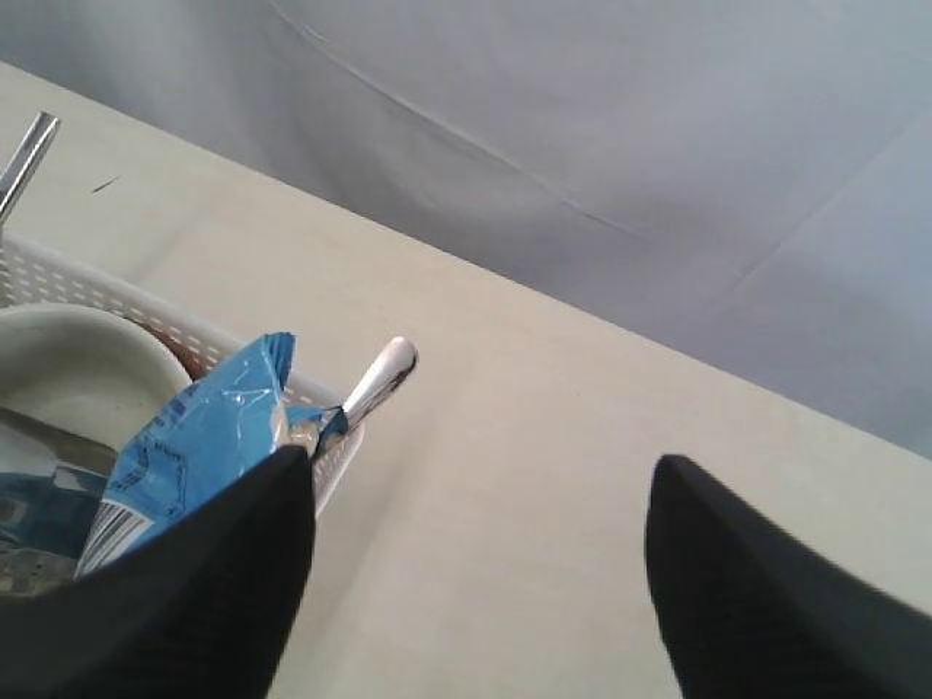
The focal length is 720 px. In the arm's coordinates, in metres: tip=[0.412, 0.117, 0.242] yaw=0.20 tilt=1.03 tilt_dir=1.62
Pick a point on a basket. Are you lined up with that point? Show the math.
Basket: at (88, 284)
Going straight down, the gripper lands: below the picture
Offset right in the picture: about -0.132 m
Offset up in the picture: about 0.169 m
Picture right, in the arm's axes = (cos(yaw), sin(yaw)) = (cos(0.20), sin(0.20)) = (0.980, 0.199)
Picture up, in the arm's axes = (-sin(yaw), cos(yaw)) = (-0.199, 0.980)
Move = offset right * picture right + offset up * picture up = -0.132 * (0.980, 0.199) + 0.169 * (-0.199, 0.980) = (-0.163, 0.139) m
New position = tip + move = (0.412, 0.117) + (-0.163, 0.139) = (0.249, 0.256) m
Length of the move = sqrt((-0.163)^2 + 0.139^2) = 0.214 m
Lined up (within 0.02 m)? 0.214 >= 0.02, so no
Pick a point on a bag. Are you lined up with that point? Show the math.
Bag: at (191, 439)
Going straight down, the gripper lands: below the picture
Offset right in the picture: about -0.061 m
Offset up in the picture: about 0.061 m
Picture right, in the arm's axes = (cos(yaw), sin(yaw)) = (cos(0.20), sin(0.20)) = (0.980, 0.199)
Picture up, in the arm's axes = (-sin(yaw), cos(yaw)) = (-0.199, 0.980)
Move = offset right * picture right + offset up * picture up = -0.061 * (0.980, 0.199) + 0.061 * (-0.199, 0.980) = (-0.072, 0.048) m
New position = tip + move = (0.412, 0.117) + (-0.072, 0.048) = (0.340, 0.165) m
Length of the move = sqrt((-0.072)^2 + 0.048^2) = 0.087 m
Lined up (within 0.02 m)? 0.087 >= 0.02, so no
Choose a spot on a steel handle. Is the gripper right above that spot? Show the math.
Steel handle: at (382, 372)
Going straight down, the gripper lands: below the picture
Offset right in the picture: about 0.002 m
Offset up in the picture: about 0.128 m
Picture right, in the arm's axes = (cos(yaw), sin(yaw)) = (cos(0.20), sin(0.20)) = (0.980, 0.199)
Picture up, in the arm's axes = (-sin(yaw), cos(yaw)) = (-0.199, 0.980)
Move = offset right * picture right + offset up * picture up = 0.002 * (0.980, 0.199) + 0.128 * (-0.199, 0.980) = (-0.024, 0.126) m
New position = tip + move = (0.412, 0.117) + (-0.024, 0.126) = (0.388, 0.243) m
Length of the move = sqrt((-0.024)^2 + 0.126^2) = 0.128 m
Lined up (within 0.02 m)? 0.128 >= 0.02, so no
